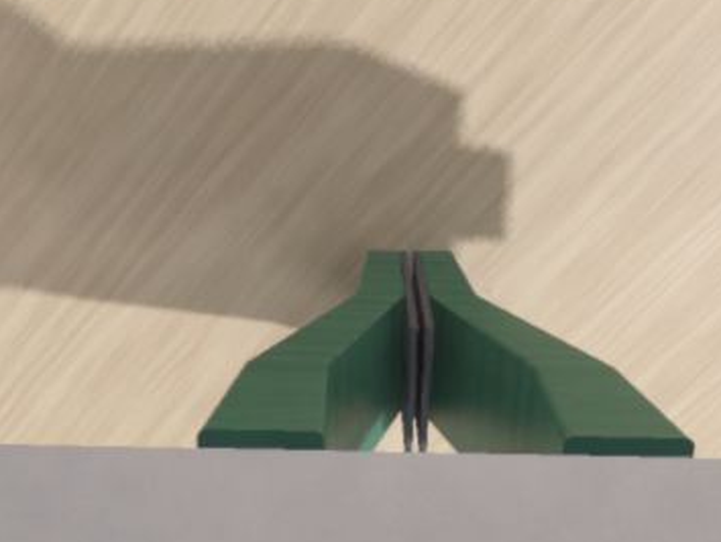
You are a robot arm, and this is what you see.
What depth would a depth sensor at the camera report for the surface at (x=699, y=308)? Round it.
Around 15 centimeters.
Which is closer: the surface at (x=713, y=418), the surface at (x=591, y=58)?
The surface at (x=591, y=58).
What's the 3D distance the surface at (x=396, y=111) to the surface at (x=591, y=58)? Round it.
Around 3 centimeters.
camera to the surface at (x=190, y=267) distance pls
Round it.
Around 15 centimeters.
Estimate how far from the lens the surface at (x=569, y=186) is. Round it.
Around 14 centimeters.
